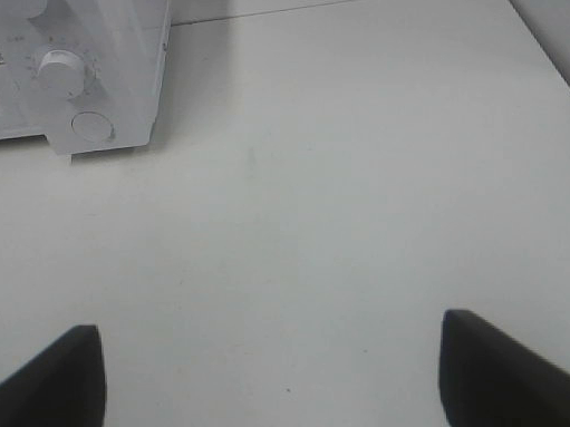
For the log: distance between the point at 248,306 and the point at 183,205? Use cm. No need to be exact. Just the number. 13
From where this photo was taken, how far away is the point at 183,205? Use cm. No need to be exact. Just the number. 50
How far does the camera sit from the point at 272,102? Use cm. No need to be exact. Just the number. 59
I want to know how far the point at 259,405 is from the camera. Use cm. No need to be exact. Just the number. 37
How far is the point at 248,306 from where the picture was taken? Use cm. No need to be exact. Just the number. 42
Which has more distance from the camera: the point at 472,329 or the point at 66,37? point at 66,37
How far back from the lens is the point at 532,314? Use cm. No need to be exact. Just the number. 40
Please determine how far apart the point at 532,314 and the point at 66,37 are. Use cm. No need to be exact. Just the number. 41
